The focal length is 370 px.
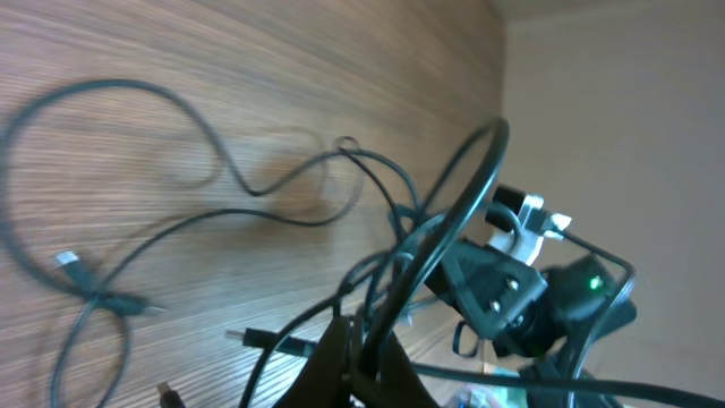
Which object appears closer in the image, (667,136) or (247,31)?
(247,31)

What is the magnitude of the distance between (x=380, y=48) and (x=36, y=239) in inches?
14.84

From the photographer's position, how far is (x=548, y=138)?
77.1 centimetres

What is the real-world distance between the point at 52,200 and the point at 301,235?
200mm

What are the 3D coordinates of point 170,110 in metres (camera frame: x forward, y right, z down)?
(0.258, -0.136, -0.067)

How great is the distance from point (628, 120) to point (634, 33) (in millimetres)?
162

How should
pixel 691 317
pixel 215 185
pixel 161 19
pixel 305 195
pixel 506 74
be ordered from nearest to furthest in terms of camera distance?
pixel 161 19 → pixel 215 185 → pixel 305 195 → pixel 691 317 → pixel 506 74

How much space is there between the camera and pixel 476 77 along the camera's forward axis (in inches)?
26.98

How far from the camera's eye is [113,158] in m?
0.232

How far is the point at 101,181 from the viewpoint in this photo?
8.98 inches

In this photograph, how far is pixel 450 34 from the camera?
58.7 cm

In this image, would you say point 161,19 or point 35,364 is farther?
point 161,19

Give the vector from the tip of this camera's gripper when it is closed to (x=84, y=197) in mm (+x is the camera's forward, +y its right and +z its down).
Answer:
(127, -169, -38)

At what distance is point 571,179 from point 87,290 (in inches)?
31.53

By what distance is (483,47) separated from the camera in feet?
2.288

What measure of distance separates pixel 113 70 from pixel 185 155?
2.67 inches

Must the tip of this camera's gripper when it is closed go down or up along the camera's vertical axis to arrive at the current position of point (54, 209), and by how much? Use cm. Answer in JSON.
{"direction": "up", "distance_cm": 3.1}

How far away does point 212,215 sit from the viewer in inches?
11.39

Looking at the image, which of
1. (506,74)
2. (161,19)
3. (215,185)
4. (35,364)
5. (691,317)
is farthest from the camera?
(506,74)

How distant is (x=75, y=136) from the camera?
0.215m

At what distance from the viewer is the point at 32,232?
204 millimetres

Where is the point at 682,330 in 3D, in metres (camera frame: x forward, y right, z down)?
(0.648, 0.570, 0.224)

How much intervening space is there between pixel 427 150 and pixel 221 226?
0.351 metres

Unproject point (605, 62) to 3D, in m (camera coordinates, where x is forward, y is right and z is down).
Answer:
(0.709, 0.473, -0.277)

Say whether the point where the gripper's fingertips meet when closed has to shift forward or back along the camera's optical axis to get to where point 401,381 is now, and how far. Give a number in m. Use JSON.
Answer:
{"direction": "back", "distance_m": 0.034}

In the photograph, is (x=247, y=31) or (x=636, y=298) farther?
(x=636, y=298)

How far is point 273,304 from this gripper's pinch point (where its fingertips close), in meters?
0.271
